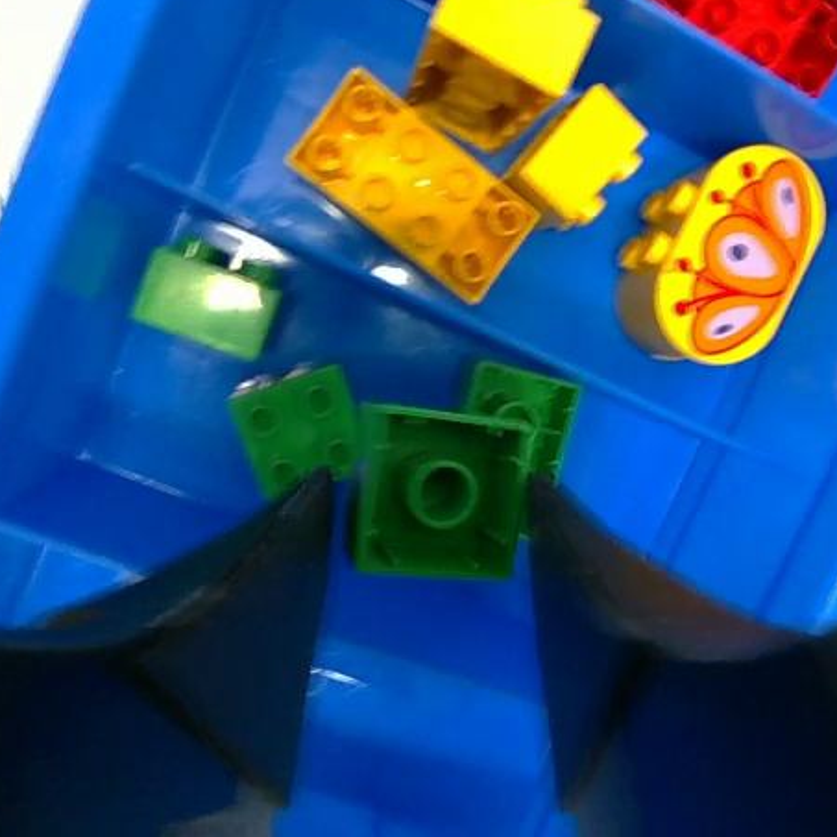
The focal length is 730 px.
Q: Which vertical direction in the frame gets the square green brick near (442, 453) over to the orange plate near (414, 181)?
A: up
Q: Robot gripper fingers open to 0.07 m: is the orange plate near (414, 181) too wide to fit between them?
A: no
